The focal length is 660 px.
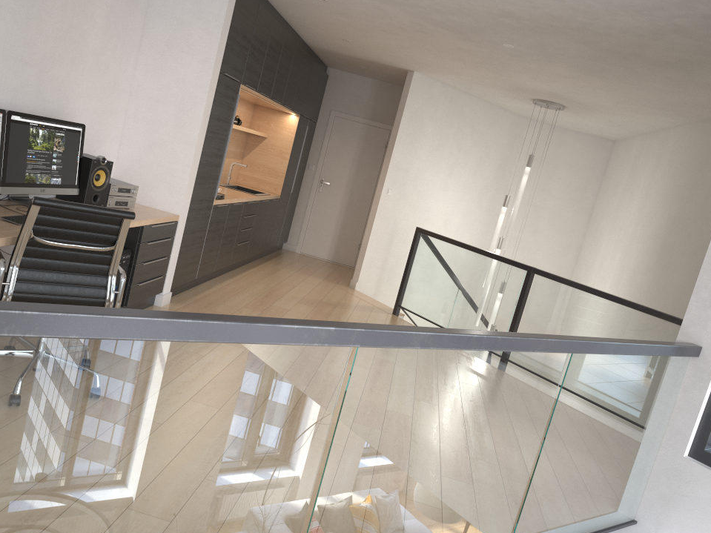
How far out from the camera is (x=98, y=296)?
3312 mm

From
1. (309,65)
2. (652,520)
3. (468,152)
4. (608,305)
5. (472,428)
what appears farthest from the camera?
(468,152)

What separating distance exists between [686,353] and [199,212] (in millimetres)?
3963

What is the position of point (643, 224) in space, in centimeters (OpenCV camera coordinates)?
(305, -44, 693)

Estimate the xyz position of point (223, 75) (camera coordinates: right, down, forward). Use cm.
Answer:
(-105, -152, 524)

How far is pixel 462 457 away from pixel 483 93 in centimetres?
659

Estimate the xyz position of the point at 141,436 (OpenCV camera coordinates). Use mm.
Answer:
(-450, 357, 1385)

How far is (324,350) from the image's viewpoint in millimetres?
1627

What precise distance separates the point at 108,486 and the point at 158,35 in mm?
4352

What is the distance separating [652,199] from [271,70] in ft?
13.6

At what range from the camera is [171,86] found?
503cm

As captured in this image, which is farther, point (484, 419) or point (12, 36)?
point (12, 36)

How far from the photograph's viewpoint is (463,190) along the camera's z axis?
28.8 feet

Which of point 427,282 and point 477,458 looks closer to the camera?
point 477,458

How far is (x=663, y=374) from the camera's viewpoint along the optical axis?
2854mm

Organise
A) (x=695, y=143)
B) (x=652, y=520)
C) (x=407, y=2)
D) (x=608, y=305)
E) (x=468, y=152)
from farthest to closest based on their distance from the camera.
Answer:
(x=468, y=152) → (x=695, y=143) → (x=608, y=305) → (x=407, y=2) → (x=652, y=520)

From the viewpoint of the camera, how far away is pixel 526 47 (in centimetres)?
514

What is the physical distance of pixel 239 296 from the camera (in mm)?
6238

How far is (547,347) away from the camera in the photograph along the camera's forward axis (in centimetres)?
219

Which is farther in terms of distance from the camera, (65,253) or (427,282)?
(427,282)

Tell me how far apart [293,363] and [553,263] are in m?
8.33

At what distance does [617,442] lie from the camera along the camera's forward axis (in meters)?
2.76

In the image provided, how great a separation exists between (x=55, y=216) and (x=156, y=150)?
2.19 m
